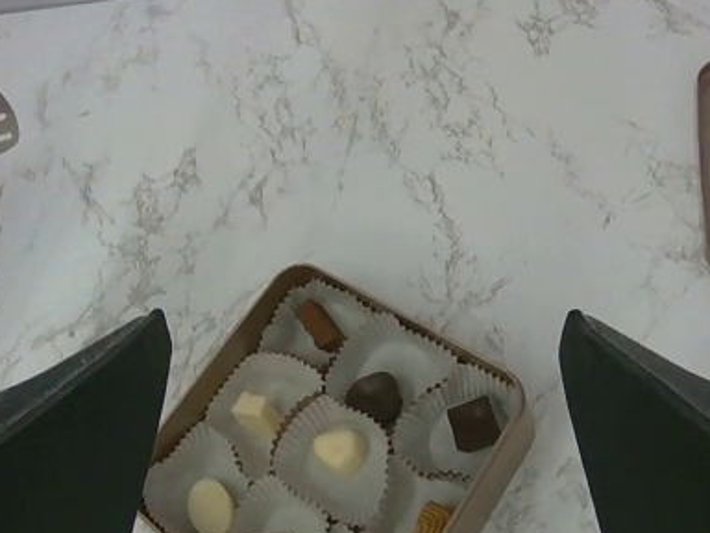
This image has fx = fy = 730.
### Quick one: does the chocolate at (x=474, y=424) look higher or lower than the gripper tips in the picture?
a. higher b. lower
b.

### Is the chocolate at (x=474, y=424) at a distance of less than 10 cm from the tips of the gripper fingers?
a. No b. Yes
a.

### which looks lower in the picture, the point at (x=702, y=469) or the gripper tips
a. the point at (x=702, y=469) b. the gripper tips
a.

